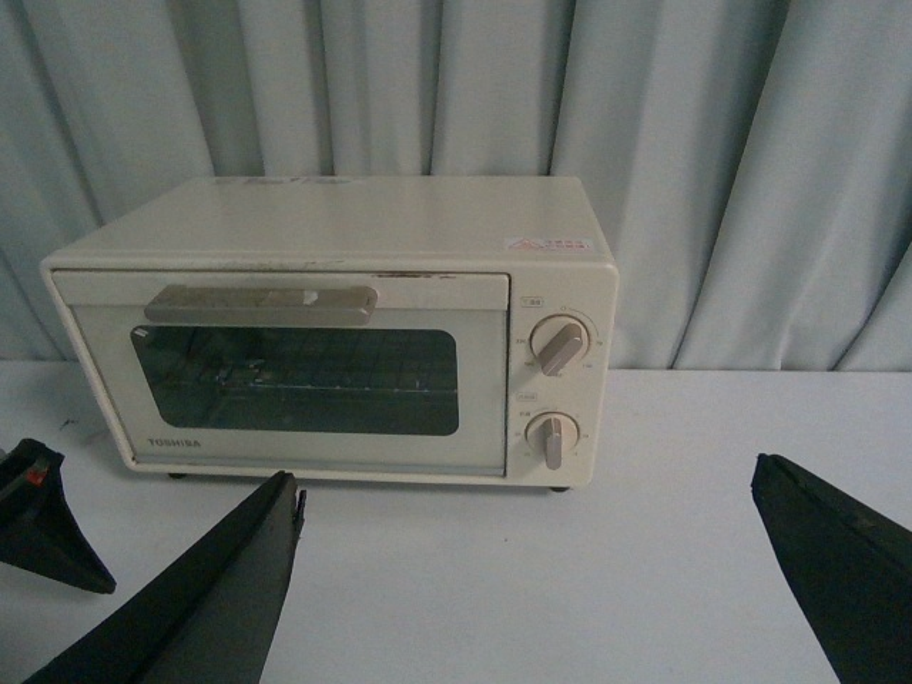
**Question:** How far away from the fingertips is the handle at (x=185, y=305)? (in mm)
**Answer:** Roughly 288 millimeters

